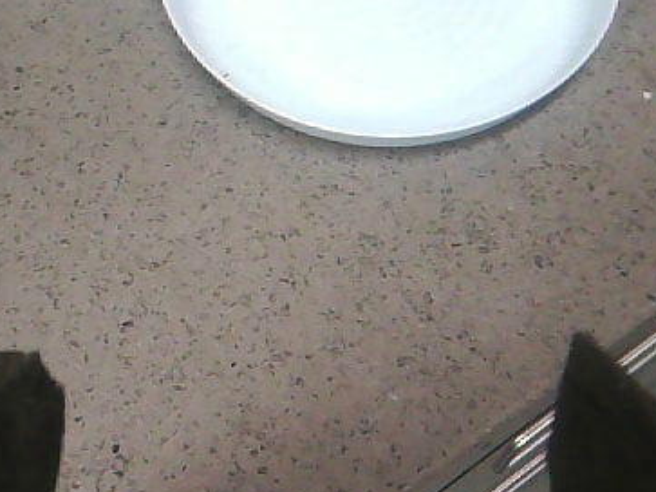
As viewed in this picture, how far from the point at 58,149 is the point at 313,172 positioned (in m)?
0.096

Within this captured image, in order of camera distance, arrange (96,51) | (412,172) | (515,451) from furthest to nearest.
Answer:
(96,51) > (412,172) > (515,451)

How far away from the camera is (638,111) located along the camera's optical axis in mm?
340

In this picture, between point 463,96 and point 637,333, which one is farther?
point 463,96

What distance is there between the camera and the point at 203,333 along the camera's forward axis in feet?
0.977

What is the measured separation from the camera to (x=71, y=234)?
31.4 centimetres

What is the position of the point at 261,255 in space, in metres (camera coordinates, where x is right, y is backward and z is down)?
(-0.024, -0.311, 0.003)

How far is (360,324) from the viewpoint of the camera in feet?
0.984

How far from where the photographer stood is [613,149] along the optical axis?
0.332 m

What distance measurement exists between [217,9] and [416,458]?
0.191 meters

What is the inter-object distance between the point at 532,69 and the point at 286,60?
0.095 meters

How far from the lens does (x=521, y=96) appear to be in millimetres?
333

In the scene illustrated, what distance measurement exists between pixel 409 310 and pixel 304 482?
2.63 inches

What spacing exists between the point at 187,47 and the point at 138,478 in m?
0.169

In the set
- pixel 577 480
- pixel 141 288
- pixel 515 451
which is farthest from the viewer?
pixel 141 288

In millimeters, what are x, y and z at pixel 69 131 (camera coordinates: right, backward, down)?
(-98, -334, -44)

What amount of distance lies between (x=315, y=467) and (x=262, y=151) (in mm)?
118

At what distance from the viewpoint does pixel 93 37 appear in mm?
355

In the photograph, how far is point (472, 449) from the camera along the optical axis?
0.926 ft

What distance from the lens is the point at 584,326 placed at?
30.1 centimetres

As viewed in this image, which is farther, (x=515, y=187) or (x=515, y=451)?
(x=515, y=187)

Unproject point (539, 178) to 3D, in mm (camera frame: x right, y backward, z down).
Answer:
(77, -326, -25)

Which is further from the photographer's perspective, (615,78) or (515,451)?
(615,78)
